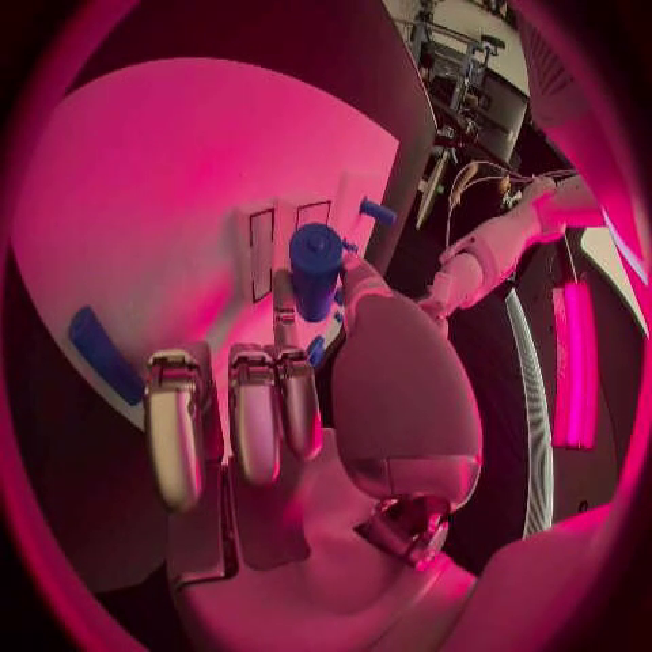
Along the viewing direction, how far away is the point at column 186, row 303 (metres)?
0.093 metres.
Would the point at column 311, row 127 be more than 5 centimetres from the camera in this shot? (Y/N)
Y.
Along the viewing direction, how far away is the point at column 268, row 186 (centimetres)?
10.4 centimetres.
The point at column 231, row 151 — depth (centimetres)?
7.2 centimetres.
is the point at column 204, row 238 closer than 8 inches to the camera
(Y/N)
Y.
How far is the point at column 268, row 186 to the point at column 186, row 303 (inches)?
3.1 inches.
